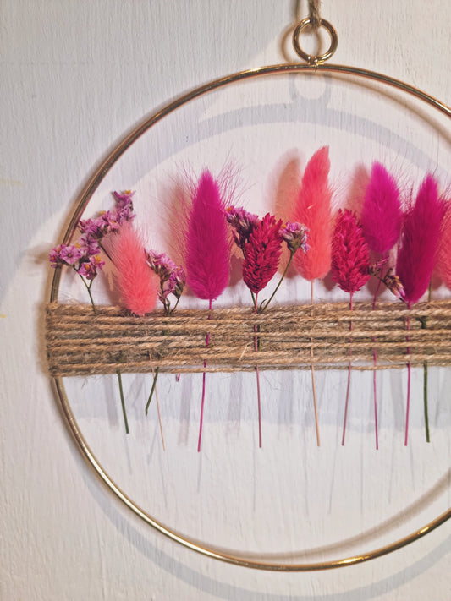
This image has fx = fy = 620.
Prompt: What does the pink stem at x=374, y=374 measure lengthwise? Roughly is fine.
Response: ~0.07 meters

